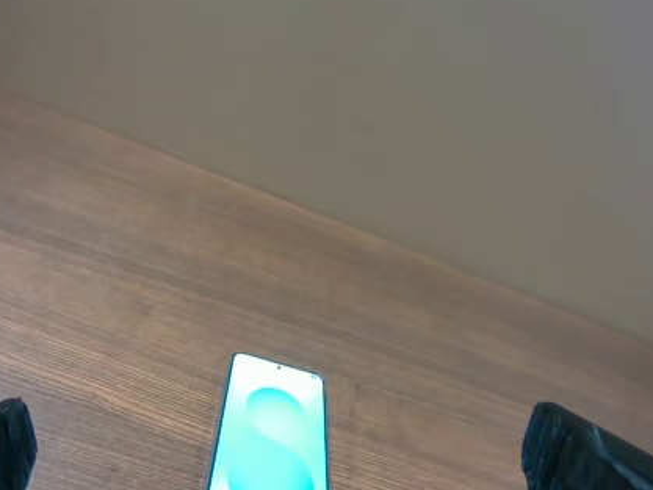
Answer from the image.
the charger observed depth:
Not in this picture.
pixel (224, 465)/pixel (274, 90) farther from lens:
Pixel (274, 90).
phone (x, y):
(273, 464)
